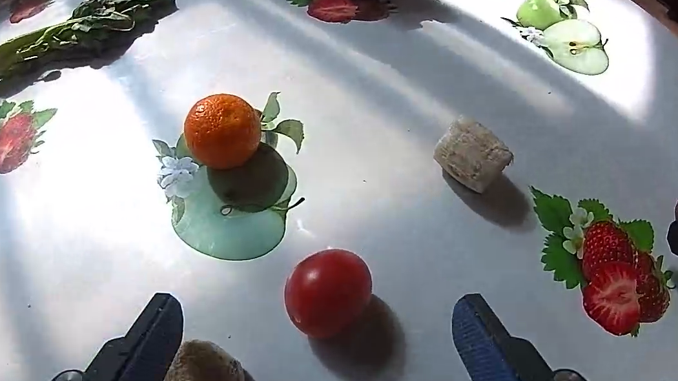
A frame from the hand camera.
**Reading this image like a line of English text, which would you reach first, the tangerine at (221, 125) or the beige cut chunk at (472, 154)?
a. the tangerine b. the beige cut chunk**
a

**Suppose an object were set at the exact midpoint of the beige cut chunk and the cherry tomato at (328, 288). Would it show up right of the beige cut chunk in the image?
a. no b. yes**
a

**Were the cherry tomato at (328, 288) swapped with the tangerine at (221, 125), would the cherry tomato at (328, 288) move toward the right side of the frame?
a. no b. yes**
a

